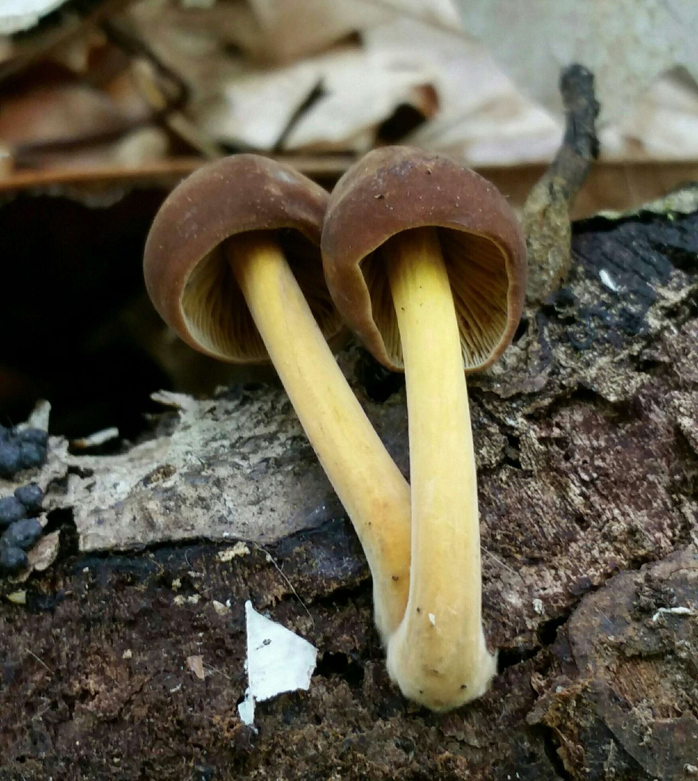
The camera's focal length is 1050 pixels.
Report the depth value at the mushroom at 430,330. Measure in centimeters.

10.5

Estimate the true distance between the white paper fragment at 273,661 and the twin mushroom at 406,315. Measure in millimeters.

37

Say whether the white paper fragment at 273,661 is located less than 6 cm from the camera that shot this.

no

